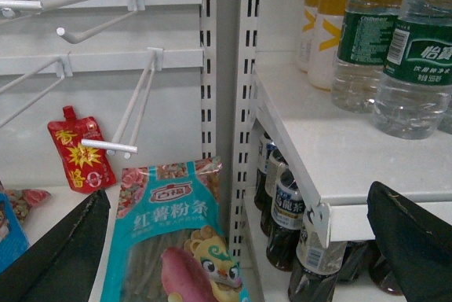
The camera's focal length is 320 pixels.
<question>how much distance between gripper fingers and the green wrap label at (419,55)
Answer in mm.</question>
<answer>278 mm</answer>
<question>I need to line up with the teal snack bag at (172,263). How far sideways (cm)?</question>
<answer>left by 5.5 cm</answer>
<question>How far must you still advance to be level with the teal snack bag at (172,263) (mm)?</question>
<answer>199 mm</answer>
